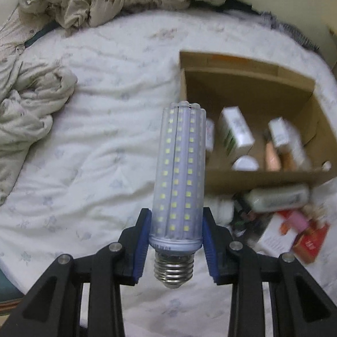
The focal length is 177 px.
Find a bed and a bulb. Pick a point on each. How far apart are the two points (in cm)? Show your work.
Bed: at (106, 125), depth ~ 32.5 cm
Bulb: at (180, 177), depth ~ 11.1 cm
Difference across the image ~ 16.6 cm
Depth difference = 32.5 - 11.1 = 21.4 cm
Distance = sqrt(difference across the image**2 + depth difference**2) = sqrt(16.6**2 + 21.4**2) = 27.1 cm
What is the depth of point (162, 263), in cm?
10.5
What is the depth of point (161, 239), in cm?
10.3
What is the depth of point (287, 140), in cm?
26.4
